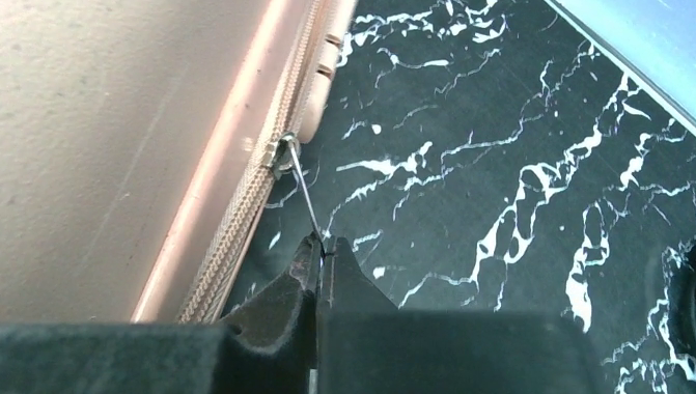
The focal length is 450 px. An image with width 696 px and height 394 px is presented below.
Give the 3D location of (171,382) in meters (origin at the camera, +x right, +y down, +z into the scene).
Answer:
(-0.012, 0.013, 0.031)

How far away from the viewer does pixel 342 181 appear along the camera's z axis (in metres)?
0.265

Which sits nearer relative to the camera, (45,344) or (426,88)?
(45,344)

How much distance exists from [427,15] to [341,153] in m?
0.136

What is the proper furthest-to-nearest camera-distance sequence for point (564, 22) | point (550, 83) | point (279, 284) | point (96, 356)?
point (564, 22), point (550, 83), point (279, 284), point (96, 356)

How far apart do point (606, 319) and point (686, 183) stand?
0.423 ft

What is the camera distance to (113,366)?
31mm

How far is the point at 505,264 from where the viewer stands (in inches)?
10.38

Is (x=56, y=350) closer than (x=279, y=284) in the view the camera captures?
Yes

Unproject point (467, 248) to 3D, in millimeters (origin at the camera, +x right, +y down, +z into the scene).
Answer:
(70, 30, 263)

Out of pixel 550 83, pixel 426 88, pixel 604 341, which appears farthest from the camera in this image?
pixel 550 83

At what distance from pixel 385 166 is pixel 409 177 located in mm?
16

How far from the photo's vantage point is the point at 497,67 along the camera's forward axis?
0.320 m

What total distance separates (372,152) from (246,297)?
0.112m

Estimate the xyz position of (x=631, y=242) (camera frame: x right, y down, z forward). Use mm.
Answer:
(182, 29, 286)

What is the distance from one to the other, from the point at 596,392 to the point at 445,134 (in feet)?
0.885

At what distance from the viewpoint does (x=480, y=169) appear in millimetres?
286

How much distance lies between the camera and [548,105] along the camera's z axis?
315 mm

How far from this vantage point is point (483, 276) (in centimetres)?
25.9

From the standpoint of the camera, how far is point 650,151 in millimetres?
317

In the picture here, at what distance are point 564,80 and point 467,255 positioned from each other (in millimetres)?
164

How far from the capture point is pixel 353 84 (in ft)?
0.958

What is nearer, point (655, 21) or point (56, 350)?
point (56, 350)
